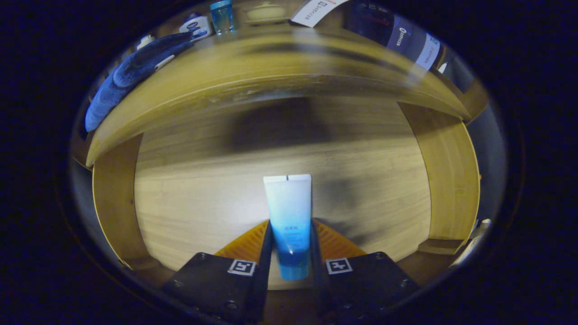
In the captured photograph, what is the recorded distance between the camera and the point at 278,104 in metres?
0.196

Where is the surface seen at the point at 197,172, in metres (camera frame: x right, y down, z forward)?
(-0.123, 0.006, 0.162)

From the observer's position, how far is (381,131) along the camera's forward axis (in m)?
0.180

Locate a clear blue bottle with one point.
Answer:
[222,17]

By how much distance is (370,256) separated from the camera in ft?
0.213

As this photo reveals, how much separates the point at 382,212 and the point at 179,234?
26.0 cm

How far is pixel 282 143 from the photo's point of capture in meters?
0.175

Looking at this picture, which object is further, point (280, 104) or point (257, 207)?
point (280, 104)

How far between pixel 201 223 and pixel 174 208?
0.174ft

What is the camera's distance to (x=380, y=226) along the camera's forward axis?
0.457 feet

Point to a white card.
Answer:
[316, 10]

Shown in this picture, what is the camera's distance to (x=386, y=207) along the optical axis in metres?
0.147

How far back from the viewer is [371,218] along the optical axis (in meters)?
0.144

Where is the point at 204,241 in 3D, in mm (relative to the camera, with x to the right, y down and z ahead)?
(-106, 100, 134)

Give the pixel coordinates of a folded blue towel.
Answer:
(131, 76)

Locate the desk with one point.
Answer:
(271, 58)

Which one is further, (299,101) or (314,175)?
(299,101)

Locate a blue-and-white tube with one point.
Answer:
[289, 216]

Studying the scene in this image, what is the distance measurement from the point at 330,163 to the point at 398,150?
110 mm

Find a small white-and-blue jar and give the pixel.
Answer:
(196, 27)

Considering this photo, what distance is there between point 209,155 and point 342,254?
0.188m

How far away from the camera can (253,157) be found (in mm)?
169
